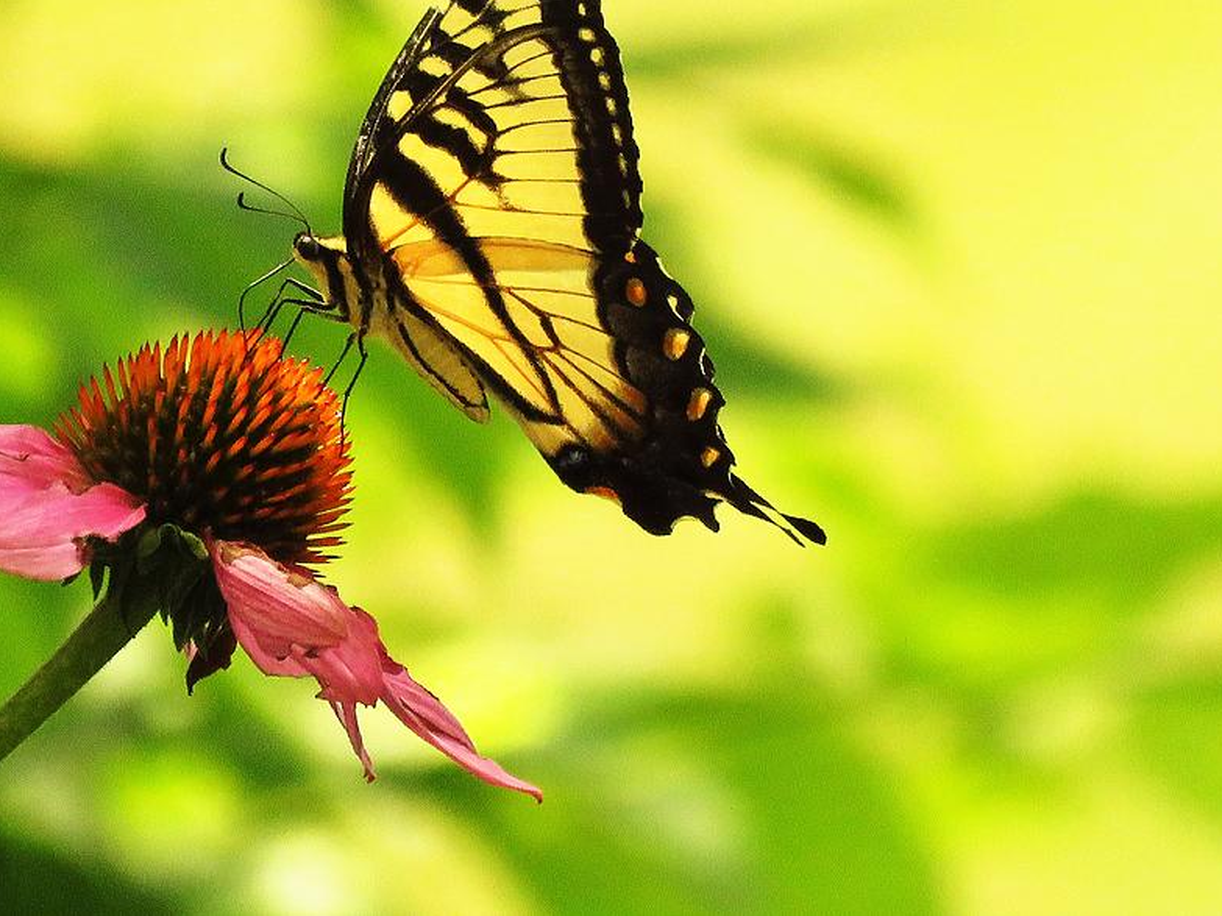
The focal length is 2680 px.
Depth estimate for the tiger swallowtail butterfly located at column 532, row 244, please. I need it in centimetres.
around 36.4 centimeters

Is the distance from the camera to the spot at column 1033, row 735 greater than the distance to the drooping pink petal located at column 337, row 656? Return a boolean.
true

Please determine how far apart the tiger swallowtail butterfly located at column 532, row 244 and the drooping pink petal located at column 337, row 656 are. I need it in centimetres.
around 9.5 centimeters

Check whether the distance from the camera to the spot at column 486, row 117 is below 60 centimeters. Return a boolean.
true

From the camera, how far is the spot at column 458, row 648 in centimetres?
around 50.1 centimeters

How far does the camera sit from the spot at column 1001, row 587 in centimetres?
around 53.4 centimeters

